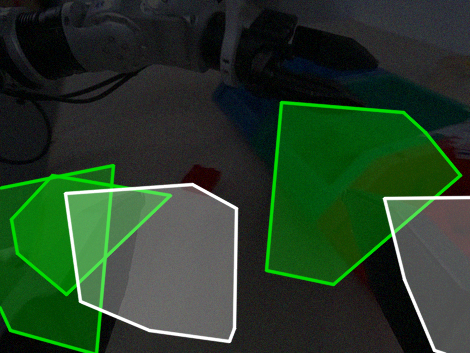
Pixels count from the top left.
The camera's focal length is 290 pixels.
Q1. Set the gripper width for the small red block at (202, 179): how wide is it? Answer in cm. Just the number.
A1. 3.4

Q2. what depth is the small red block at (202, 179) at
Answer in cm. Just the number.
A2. 29.5

